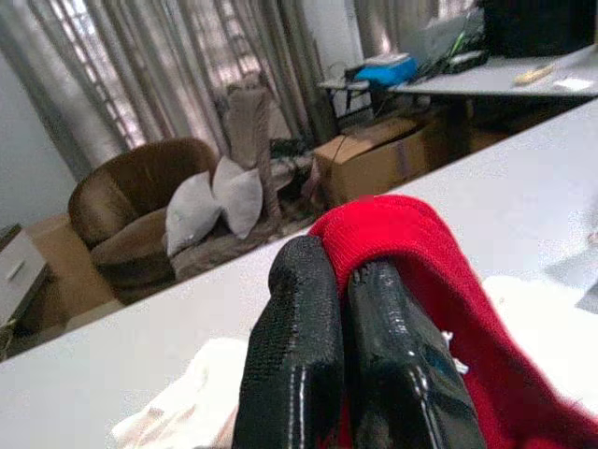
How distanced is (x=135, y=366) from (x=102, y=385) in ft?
0.142

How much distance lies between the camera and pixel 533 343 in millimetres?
337

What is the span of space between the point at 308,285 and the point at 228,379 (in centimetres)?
35.0

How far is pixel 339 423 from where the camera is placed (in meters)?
0.062

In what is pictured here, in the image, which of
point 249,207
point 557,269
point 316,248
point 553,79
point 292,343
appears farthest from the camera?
point 249,207

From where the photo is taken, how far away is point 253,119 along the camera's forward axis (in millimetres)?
1390

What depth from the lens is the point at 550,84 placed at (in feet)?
3.337

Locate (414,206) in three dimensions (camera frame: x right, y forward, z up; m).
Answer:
(0.026, 0.094, 0.005)

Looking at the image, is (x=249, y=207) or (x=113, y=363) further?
(x=249, y=207)

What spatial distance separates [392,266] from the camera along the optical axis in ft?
0.250

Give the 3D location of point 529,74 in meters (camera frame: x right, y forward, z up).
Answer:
(0.651, 1.121, 0.450)

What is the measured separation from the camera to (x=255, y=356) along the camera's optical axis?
64mm

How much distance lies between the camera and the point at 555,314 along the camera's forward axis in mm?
360

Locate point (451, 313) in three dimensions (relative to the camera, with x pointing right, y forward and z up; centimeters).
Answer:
(3.5, 9.3, -2.1)

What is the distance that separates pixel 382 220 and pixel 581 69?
1.304 metres

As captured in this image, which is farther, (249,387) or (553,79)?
(553,79)

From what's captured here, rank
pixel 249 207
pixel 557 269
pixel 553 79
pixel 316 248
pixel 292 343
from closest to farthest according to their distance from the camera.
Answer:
1. pixel 292 343
2. pixel 316 248
3. pixel 557 269
4. pixel 553 79
5. pixel 249 207

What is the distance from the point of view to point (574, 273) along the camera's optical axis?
0.414 metres

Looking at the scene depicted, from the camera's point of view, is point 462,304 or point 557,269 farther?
point 557,269

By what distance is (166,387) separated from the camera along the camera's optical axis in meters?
0.437

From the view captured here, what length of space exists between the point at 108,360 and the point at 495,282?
503 mm

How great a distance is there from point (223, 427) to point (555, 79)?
1.194 m

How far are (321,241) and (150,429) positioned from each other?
0.365 metres
